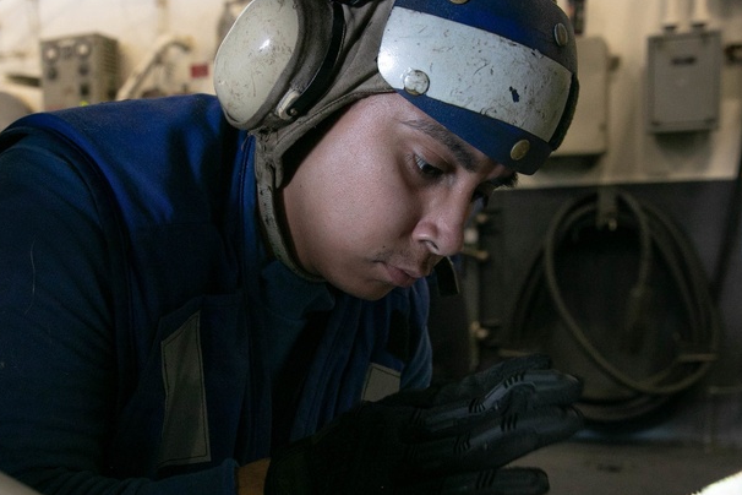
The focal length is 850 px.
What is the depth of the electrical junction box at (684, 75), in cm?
320.5
